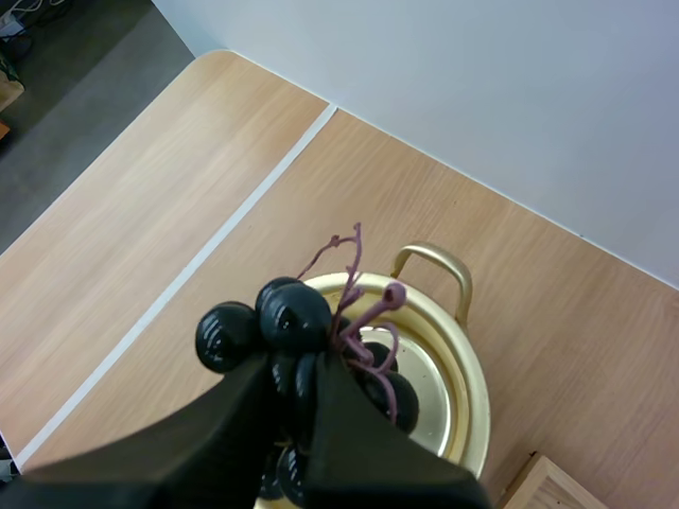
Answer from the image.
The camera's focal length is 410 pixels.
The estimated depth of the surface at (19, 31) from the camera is 85.1 inches.
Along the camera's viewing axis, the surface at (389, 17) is 10.2 inches out.
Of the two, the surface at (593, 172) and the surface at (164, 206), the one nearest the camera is the surface at (593, 172).
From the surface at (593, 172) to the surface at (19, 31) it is 114.4 inches.
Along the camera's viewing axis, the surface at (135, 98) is 71.0 inches out.
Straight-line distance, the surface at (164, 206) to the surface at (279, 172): 5.2 inches.
